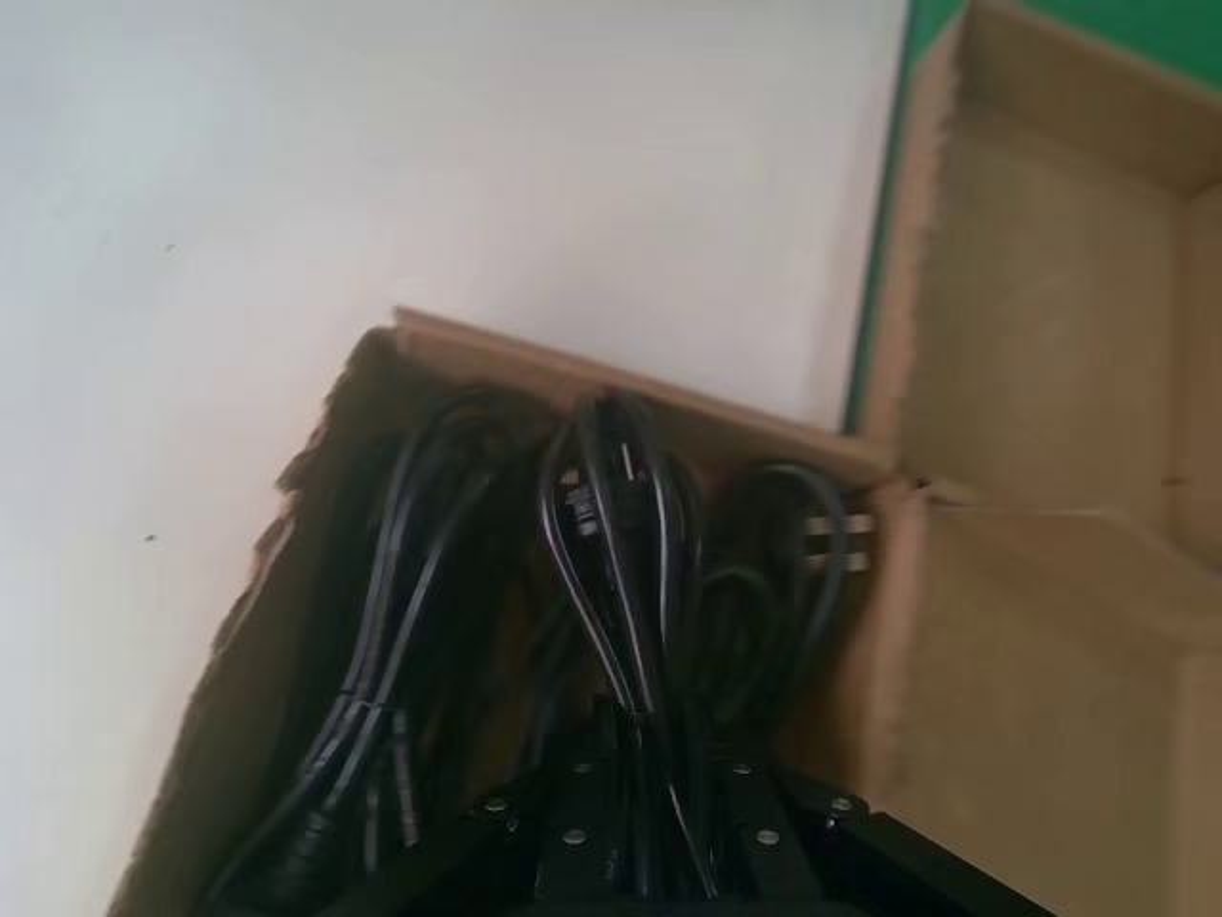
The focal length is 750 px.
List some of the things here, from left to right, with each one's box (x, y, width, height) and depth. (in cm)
- brown cardboard box: [111, 311, 809, 606], 20.7 cm
- brown cardboard box: [863, 2, 359, 913], 36.0 cm

